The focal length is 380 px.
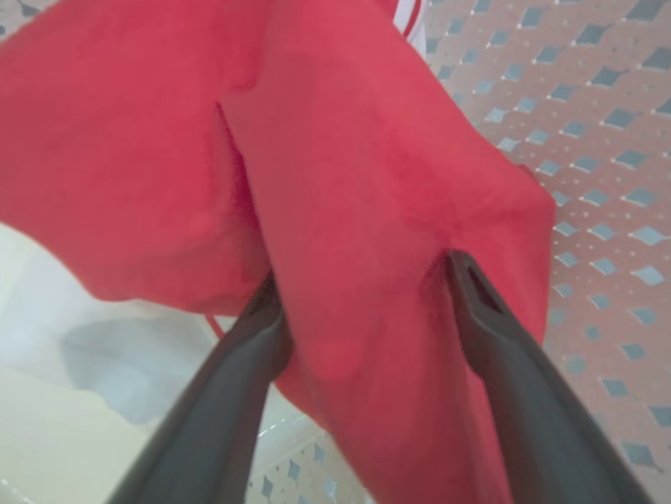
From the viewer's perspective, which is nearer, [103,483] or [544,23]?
[544,23]

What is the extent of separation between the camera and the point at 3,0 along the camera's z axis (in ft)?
0.391

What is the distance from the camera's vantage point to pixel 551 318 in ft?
0.415

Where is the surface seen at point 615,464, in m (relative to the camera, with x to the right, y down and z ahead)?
(0.039, 0.030, 0.048)

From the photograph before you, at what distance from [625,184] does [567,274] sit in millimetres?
37

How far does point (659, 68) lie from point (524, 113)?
44 millimetres

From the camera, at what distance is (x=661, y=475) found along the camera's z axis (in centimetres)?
8.2

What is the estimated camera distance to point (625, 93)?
0.087 metres

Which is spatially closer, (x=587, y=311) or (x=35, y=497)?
(x=587, y=311)

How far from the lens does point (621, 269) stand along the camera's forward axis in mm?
105

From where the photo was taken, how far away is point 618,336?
10.4cm

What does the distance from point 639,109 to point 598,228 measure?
4.0 centimetres

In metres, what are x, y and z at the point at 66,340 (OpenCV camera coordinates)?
(-0.106, 0.035, 0.163)

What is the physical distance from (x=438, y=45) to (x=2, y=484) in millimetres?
238

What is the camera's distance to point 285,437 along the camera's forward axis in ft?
0.560

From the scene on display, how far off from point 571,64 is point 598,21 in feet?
0.045

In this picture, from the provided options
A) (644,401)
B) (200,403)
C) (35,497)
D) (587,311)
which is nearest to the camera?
(200,403)

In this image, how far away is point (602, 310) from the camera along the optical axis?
0.110 meters

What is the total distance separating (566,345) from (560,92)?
0.273 ft

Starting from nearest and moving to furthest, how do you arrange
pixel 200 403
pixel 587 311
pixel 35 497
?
pixel 200 403
pixel 587 311
pixel 35 497

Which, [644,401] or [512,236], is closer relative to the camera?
[644,401]

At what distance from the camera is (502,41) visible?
4.34 inches

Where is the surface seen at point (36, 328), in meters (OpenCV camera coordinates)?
(-0.118, 0.030, 0.162)
